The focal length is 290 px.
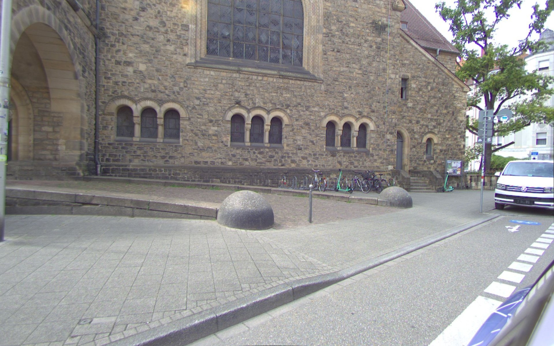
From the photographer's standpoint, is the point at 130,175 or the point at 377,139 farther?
the point at 377,139

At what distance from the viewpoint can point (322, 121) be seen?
622 inches

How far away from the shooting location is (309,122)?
50.9 ft

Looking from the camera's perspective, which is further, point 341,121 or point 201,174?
point 341,121

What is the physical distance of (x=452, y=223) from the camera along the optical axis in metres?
7.80

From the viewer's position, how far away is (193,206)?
657 centimetres

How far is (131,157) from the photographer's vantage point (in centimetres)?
1325

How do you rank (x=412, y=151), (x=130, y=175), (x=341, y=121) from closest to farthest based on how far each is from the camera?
(x=130, y=175), (x=341, y=121), (x=412, y=151)

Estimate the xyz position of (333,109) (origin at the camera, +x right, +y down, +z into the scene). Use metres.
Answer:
(3.33, -3.21, 15.97)

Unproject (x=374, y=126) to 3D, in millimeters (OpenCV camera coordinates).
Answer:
(5890, -2437, 16710)

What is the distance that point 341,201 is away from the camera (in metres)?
11.0

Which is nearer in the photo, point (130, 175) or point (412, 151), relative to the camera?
point (130, 175)

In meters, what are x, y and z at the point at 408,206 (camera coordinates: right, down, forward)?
(4.98, 1.30, 10.58)

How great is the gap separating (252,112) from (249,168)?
2.80 m

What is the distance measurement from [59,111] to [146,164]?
12.5 feet

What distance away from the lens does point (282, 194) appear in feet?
38.6

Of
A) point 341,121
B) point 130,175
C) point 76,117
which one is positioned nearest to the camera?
point 76,117

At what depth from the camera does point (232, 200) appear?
6282 mm

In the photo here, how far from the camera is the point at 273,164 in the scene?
49.4 ft

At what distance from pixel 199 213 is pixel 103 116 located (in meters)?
9.28

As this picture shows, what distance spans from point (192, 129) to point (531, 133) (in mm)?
52371

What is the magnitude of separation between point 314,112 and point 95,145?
10.7 m

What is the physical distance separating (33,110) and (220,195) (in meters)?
7.74
